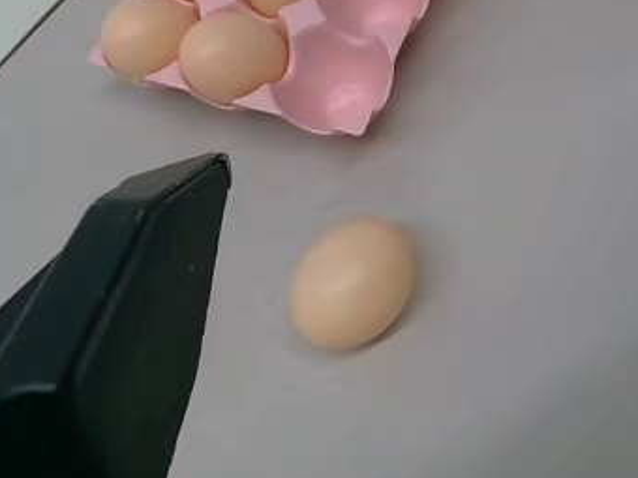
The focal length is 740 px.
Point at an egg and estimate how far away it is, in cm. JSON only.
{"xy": [353, 280], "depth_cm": 24.2}
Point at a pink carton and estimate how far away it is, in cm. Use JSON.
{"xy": [346, 32], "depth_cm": 31.0}
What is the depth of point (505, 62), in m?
0.31
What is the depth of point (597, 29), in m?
0.31
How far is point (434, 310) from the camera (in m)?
0.26
